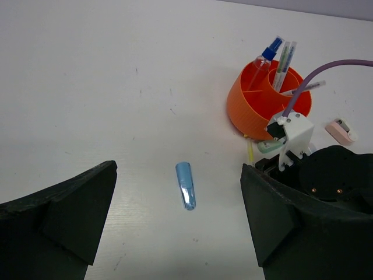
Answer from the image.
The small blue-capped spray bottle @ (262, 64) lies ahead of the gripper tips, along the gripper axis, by 30.2 centimeters.
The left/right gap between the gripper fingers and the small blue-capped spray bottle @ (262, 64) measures 14.5 centimeters to the right.
